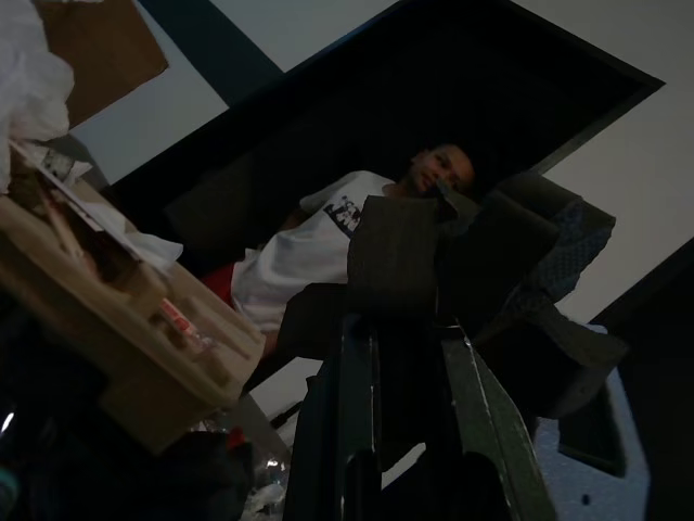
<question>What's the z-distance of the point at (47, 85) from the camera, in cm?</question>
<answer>35.4</answer>
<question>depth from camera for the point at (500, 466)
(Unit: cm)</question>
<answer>6.6</answer>
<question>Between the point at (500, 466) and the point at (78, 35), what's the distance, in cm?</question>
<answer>54.7</answer>
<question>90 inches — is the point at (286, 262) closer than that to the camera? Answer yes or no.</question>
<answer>Yes</answer>
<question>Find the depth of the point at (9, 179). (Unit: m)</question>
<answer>0.268</answer>
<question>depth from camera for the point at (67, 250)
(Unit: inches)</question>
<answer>10.4</answer>
